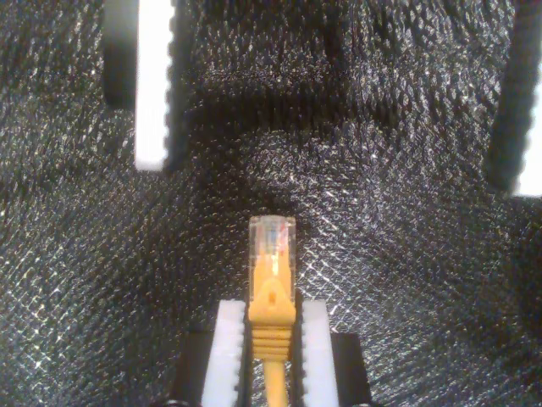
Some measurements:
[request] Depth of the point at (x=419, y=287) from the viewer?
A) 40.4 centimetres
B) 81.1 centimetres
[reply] A) 40.4 centimetres
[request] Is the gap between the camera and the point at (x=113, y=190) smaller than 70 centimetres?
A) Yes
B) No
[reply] A) Yes
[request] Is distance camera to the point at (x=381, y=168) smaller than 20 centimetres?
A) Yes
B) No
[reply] B) No
